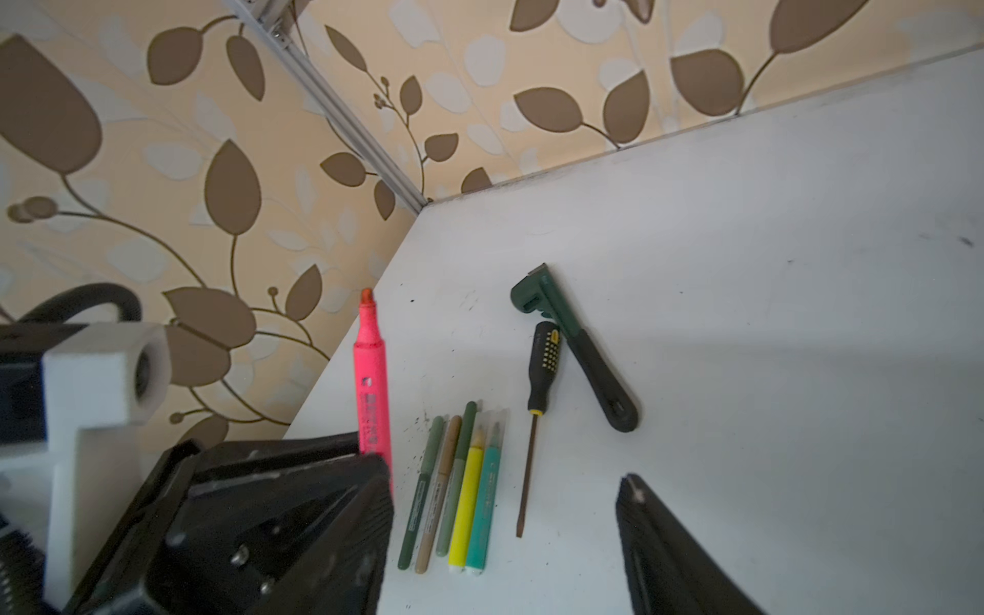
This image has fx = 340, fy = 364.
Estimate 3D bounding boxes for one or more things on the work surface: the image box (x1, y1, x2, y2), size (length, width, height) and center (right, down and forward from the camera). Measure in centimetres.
1. green peeler: [510, 263, 639, 432]; [20.4, 5.4, 2.2]; [8.0, 3.6, 36.2] cm

